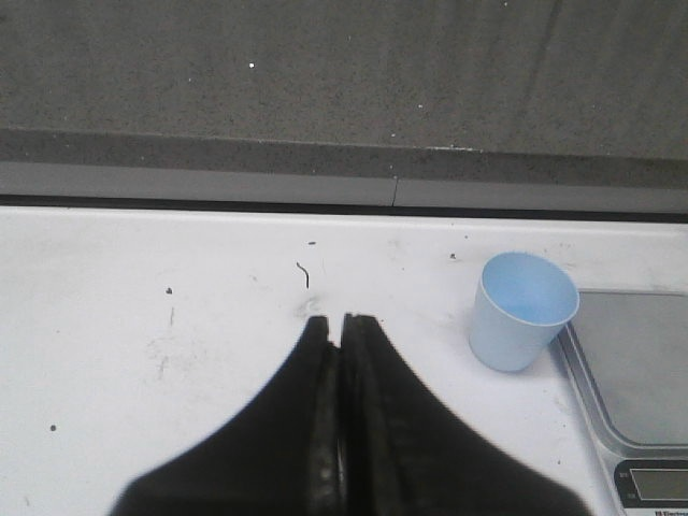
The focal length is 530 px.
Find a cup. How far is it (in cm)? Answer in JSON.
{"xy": [527, 298], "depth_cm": 46.2}
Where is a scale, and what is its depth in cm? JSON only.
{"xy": [625, 344], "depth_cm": 43.4}
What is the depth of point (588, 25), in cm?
78.1
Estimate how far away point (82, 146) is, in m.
0.50
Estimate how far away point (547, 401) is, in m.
0.43
